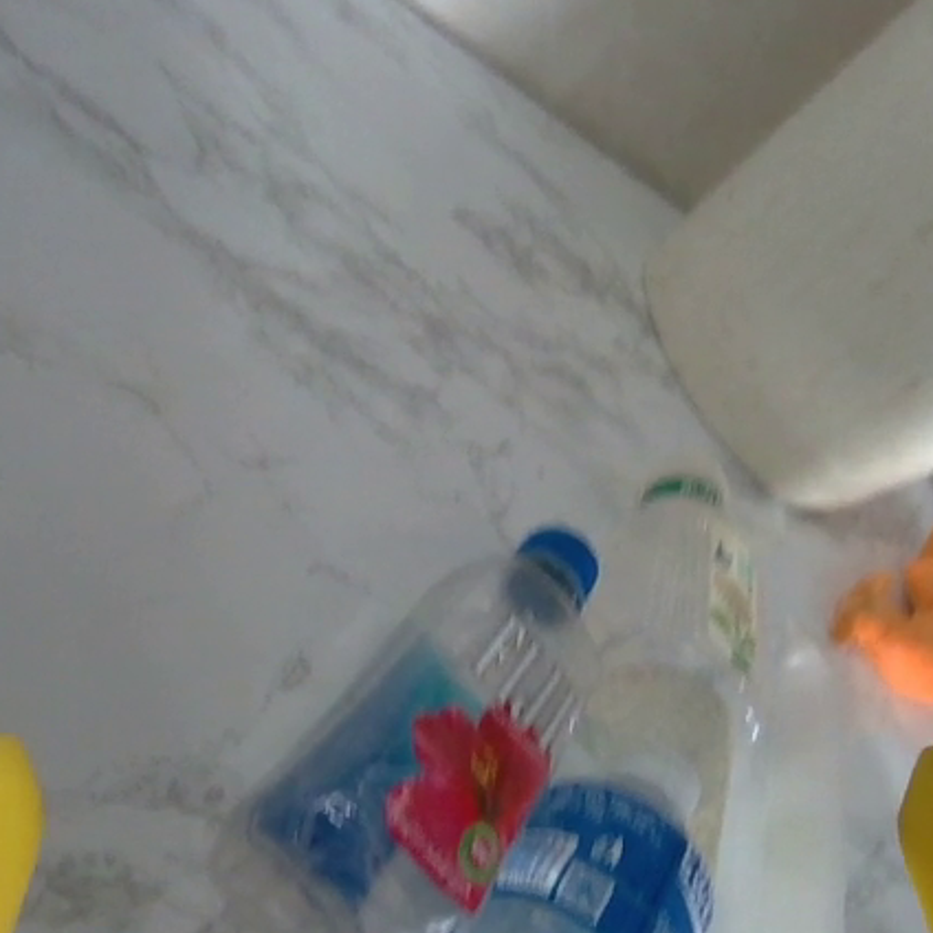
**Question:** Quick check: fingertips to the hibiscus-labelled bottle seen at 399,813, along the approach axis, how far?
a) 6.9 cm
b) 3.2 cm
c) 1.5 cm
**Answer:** a

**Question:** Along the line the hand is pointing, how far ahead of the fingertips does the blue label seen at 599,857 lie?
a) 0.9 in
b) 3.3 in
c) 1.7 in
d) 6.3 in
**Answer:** b

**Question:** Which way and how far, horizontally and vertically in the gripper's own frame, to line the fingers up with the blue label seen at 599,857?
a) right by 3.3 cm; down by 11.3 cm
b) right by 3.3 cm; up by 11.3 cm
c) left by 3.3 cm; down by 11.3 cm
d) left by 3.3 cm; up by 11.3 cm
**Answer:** a

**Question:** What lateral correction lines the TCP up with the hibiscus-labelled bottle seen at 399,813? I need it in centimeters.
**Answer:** left by 1.6 cm

